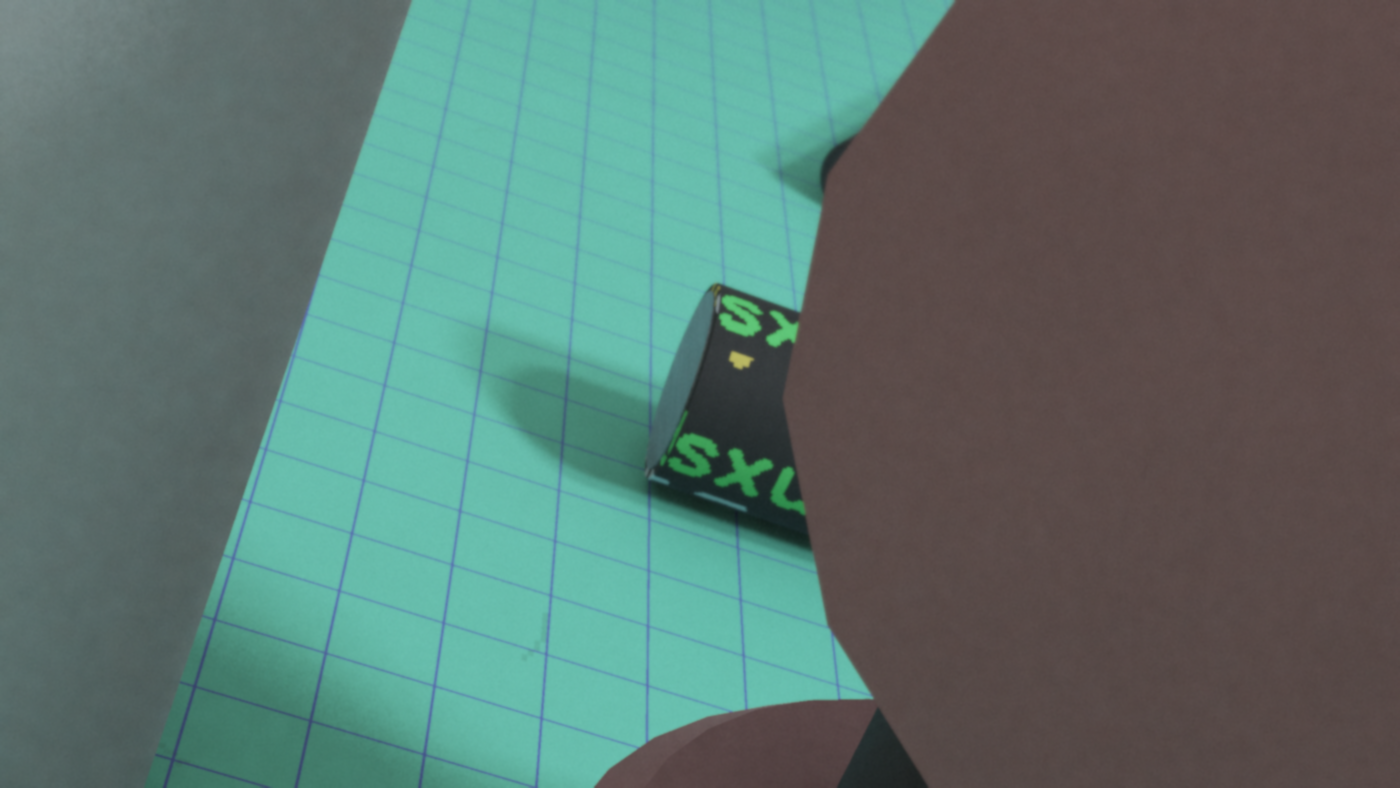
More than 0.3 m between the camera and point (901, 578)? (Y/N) N
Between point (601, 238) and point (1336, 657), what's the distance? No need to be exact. Approx. 0.24 m
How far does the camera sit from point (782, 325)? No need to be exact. Approx. 0.29 m
